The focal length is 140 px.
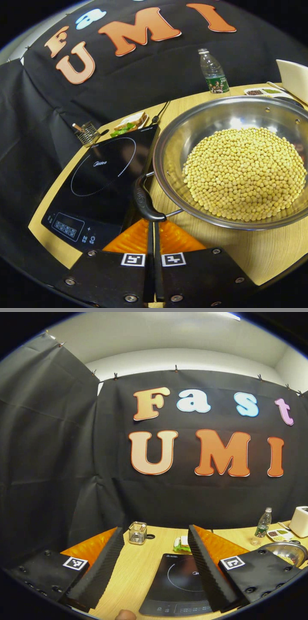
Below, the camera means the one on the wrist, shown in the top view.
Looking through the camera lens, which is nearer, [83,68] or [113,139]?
[113,139]

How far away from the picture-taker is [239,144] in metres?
0.196

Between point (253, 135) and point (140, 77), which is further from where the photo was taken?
point (140, 77)

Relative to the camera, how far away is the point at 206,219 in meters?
0.098

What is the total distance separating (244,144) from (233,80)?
55.5cm

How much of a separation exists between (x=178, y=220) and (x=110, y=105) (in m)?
0.753

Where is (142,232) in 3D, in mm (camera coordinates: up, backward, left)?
(-76, -102, 10)

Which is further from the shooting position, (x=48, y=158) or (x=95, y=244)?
(x=48, y=158)

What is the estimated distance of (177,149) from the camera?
8.58 inches

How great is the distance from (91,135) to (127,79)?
0.369 meters

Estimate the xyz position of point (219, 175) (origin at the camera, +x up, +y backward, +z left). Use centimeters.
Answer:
(-3.4, -17.7, -9.2)

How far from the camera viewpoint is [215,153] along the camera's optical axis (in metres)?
0.206

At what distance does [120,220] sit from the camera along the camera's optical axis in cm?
15.7

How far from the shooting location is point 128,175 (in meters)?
0.221

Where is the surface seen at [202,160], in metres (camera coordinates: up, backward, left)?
(-0.012, -0.210, -0.076)

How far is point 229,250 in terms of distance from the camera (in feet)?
0.342

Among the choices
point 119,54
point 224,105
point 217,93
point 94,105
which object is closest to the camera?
point 224,105

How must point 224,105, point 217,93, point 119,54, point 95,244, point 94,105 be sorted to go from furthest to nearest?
point 94,105 → point 119,54 → point 217,93 → point 224,105 → point 95,244

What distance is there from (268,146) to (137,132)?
286 mm

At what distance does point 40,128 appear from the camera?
0.729 m

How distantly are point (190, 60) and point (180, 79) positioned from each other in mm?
132

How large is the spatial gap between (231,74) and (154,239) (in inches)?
29.46

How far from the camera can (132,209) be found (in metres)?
0.170
